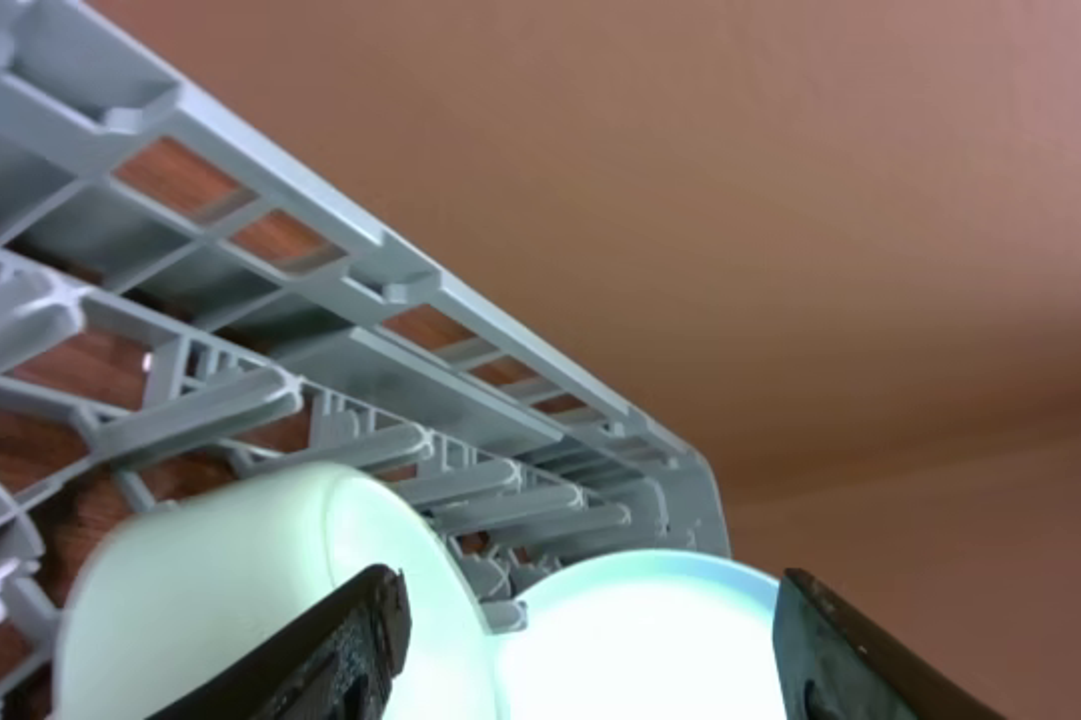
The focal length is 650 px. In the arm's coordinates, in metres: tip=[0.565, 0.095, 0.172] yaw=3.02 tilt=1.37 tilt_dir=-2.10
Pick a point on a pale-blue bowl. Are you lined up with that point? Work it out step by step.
Pale-blue bowl: at (193, 589)
Going straight down, the gripper lands at: (116, 672)
Gap right in the picture ≈ 0.004 m
Gap up in the picture ≈ 0.017 m
Picture right, in the arm's axes = (cos(yaw), sin(yaw)) = (cos(3.02), sin(3.02)) = (-0.993, 0.121)
Picture up, in the arm's axes = (-sin(yaw), cos(yaw)) = (-0.121, -0.993)
Move = gap right × picture right + gap up × picture up = 0.004 × (-0.993, 0.121) + 0.017 × (-0.121, -0.993) = (-0.006, -0.016) m
Target = tip + move = (0.565, 0.095) + (-0.006, -0.016) = (0.559, 0.079) m
Distance to move = √((-0.006)² + (-0.016)²) = 0.017 m
Lined up (within 0.02 m)? 0.017 < 0.02, so yes
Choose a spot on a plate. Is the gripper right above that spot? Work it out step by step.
Plate: at (641, 641)
Going straight down, the gripper lands at: (116, 672)
Gap right in the picture ≈ 0.177 m
Gap up in the picture ≈ 0.047 m
Picture right, in the arm's axes = (cos(yaw), sin(yaw)) = (cos(3.02), sin(3.02)) = (-0.993, 0.121)
Picture up, in the arm's axes = (-sin(yaw), cos(yaw)) = (-0.121, -0.993)
Move = gap right × picture right + gap up × picture up = 0.177 × (-0.993, 0.121) + 0.047 × (-0.121, -0.993) = (-0.181, -0.025) m
Target = tip + move = (0.565, 0.095) + (-0.181, -0.025) = (0.384, 0.070) m
Distance to move = √((-0.181)² + (-0.025)²) = 0.183 m
Lined up (within 0.02 m)? 0.183 ≥ 0.02, so no
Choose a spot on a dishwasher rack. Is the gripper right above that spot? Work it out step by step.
Dishwasher rack: at (253, 223)
Going straight down, the gripper lands at: (116, 672)
Gap right in the picture ≈ -0.022 m, ignoring height (the point only appears right of the landing spot because of the viewpoint)
Gap up in the picture ≈ 0.114 m
Picture right, in the arm's axes = (cos(yaw), sin(yaw)) = (cos(3.02), sin(3.02)) = (-0.993, 0.121)
Picture up, in the arm's axes = (-sin(yaw), cos(yaw)) = (-0.121, -0.993)
Move = gap right × picture right + gap up × picture up = -0.022 × (-0.993, 0.121) + 0.114 × (-0.121, -0.993) = (0.008, -0.116) m
Target = tip + move = (0.565, 0.095) + (0.008, -0.116) = (0.573, -0.021) m
Distance to move = √(0.008² + (-0.116)²) = 0.116 m
Lined up (within 0.02 m)? 0.116 ≥ 0.02, so no
